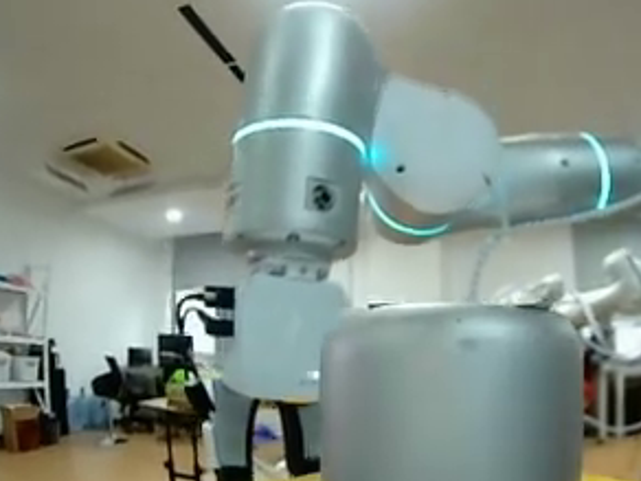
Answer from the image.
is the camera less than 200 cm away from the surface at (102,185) No.
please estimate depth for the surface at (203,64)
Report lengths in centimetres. Roughly 267.6 cm from the viewpoint.
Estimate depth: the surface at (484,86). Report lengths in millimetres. I'd say 2783 mm.
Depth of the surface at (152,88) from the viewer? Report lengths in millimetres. The camera is 2895 mm from the surface at (152,88).
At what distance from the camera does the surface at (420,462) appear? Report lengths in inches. Depth: 2.6 in.
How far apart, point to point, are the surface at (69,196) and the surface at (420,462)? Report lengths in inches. It's about 213.1 in.
